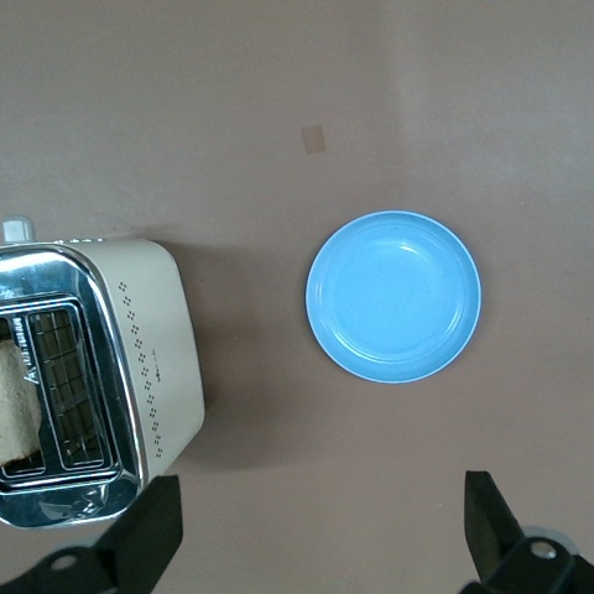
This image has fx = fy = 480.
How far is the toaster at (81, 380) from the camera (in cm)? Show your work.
Real size ≈ 24.8 cm
Edge pixels: (65, 240), (97, 519)
Size in the image = √((97 - 65)² + (519 - 240)²) = 281 px
Depth = focal length · real size / size in the image = 480 · 24.8 / 281 = 42.4 cm
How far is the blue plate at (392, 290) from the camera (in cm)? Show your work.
Real size ≈ 19.9 cm
Edge pixels: (306, 297), (480, 297)
Size in the image = 480 - 306 = 174 px
Depth = focal length · real size / size in the image = 480 · 19.9 / 174 = 54.9 cm
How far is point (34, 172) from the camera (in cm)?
55.0
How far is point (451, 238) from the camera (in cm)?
53.6
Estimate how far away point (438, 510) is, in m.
0.608
